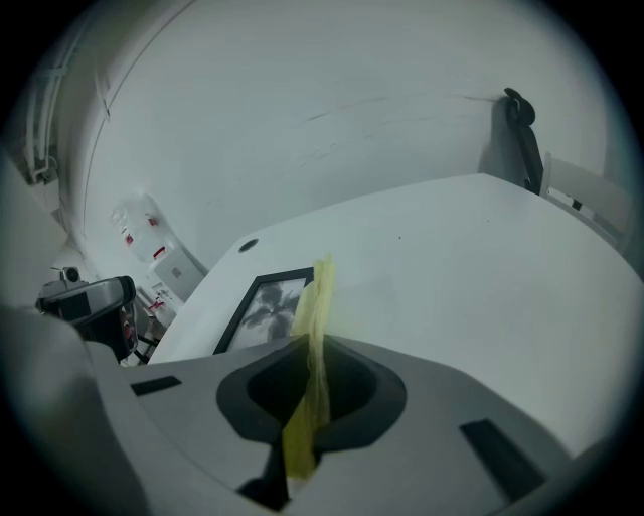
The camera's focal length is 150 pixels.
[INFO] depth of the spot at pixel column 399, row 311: 5.2 inches
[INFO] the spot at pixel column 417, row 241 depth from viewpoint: 7.8 inches
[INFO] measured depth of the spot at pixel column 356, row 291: 6.7 inches
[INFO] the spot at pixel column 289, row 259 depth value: 11.0 inches
